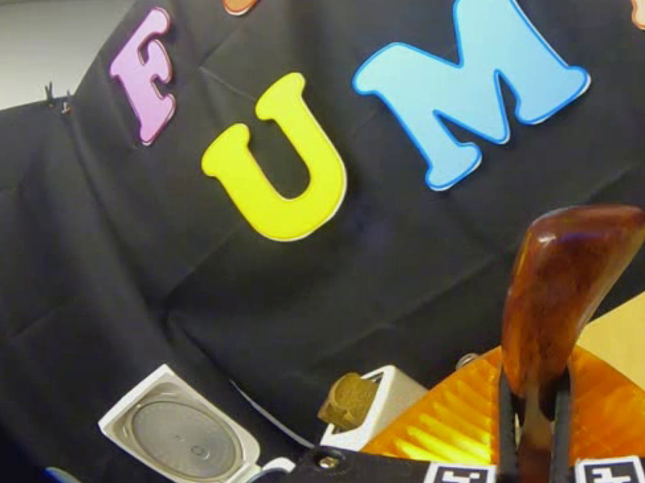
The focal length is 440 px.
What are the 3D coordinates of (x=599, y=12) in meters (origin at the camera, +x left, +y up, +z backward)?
(-0.415, 0.424, -0.490)

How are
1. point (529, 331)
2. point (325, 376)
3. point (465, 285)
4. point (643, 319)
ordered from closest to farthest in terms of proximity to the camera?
point (529, 331), point (643, 319), point (465, 285), point (325, 376)

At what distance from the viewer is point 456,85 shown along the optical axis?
26.07 inches

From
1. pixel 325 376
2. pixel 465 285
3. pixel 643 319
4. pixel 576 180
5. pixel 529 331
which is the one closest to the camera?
pixel 529 331

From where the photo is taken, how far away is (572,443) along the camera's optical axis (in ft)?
0.25

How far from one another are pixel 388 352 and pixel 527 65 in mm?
723

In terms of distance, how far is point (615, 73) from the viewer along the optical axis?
0.51 m

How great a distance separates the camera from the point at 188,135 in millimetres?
967

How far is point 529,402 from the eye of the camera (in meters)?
0.10

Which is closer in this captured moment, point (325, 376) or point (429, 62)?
point (429, 62)

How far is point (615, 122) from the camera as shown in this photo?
539mm

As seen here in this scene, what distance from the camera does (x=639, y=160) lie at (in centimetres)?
53.8

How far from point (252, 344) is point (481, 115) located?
851 mm

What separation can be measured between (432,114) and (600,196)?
0.34 metres

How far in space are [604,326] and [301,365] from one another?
73.9cm

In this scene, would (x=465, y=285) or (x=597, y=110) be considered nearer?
(x=597, y=110)

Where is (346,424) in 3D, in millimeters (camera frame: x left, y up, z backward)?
(-2, -303, -591)

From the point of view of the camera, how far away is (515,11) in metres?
0.56

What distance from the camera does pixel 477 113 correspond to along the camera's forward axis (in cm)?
65.9

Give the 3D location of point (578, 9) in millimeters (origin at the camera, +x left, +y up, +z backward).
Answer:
(-383, 432, -508)

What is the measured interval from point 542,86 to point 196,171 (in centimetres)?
78.0

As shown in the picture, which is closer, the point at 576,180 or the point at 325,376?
the point at 576,180

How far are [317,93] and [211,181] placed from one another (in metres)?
0.35
